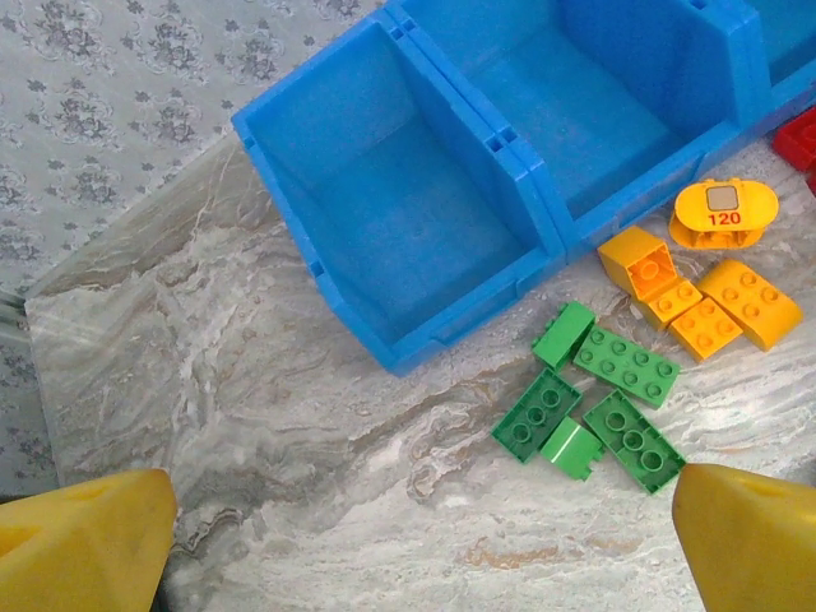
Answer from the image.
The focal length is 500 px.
Query: Would rotating the camera to the right push the small green brick seen at (616, 360) further from the centre of view?
Result: No
Query: Could the gripper sweep through the whole left half of the photo and hit the bigger green brick seen at (565, 332)?
Result: No
